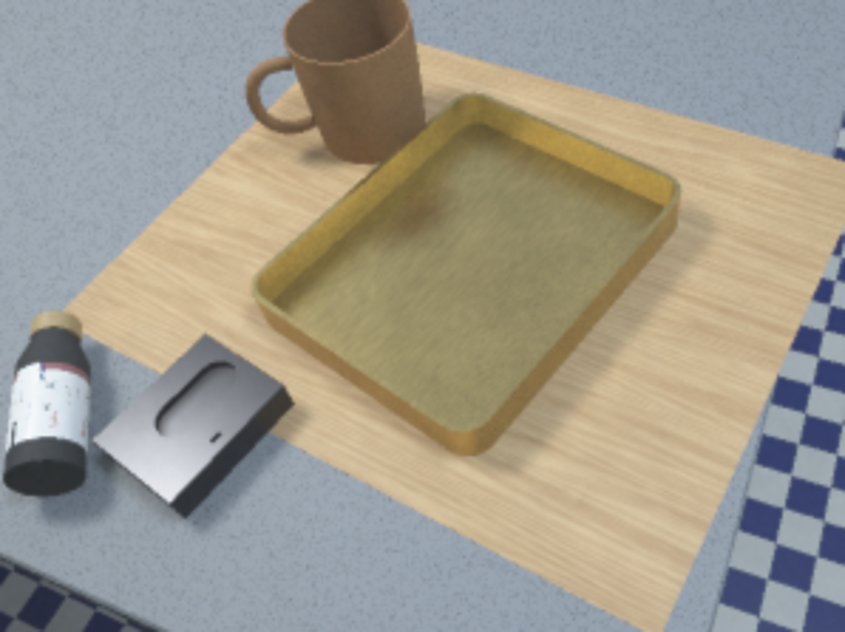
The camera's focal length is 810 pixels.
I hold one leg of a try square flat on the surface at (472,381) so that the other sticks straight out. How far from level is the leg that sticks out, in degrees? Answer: approximately 90 degrees
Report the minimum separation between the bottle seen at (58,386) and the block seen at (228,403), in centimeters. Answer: approximately 0.6 cm
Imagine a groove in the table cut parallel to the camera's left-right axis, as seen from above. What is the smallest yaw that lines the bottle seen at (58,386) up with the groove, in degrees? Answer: approximately 78 degrees
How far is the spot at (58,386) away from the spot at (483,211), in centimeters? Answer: approximately 29.4 cm
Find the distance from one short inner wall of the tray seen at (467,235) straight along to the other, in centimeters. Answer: approximately 22.7 cm
